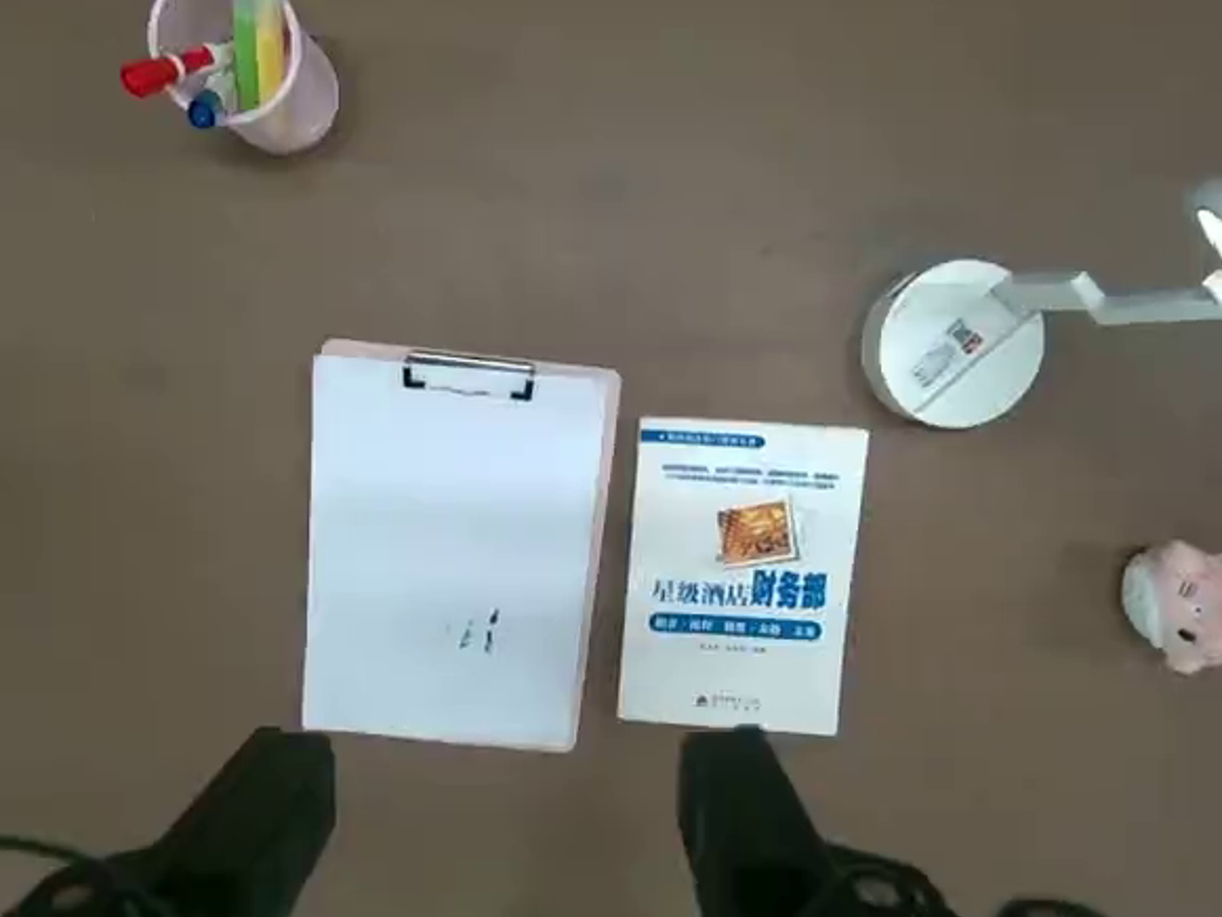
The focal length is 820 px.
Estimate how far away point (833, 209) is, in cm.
58.5
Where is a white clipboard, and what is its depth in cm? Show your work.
Position in the image: (457, 463)
Endpoints: (428, 738), (469, 355)
Size in pixels = sqrt((469 - 428)**2 + (738 - 355)**2) = 385 px
Real size ~ 30.9 cm
Depth = focal length * real size / size in pixels = 820 * 30.9 / 385 = 65.8 cm
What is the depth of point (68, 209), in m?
0.586
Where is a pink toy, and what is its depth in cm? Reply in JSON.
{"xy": [1176, 585], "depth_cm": 57.6}
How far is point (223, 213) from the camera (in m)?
0.586
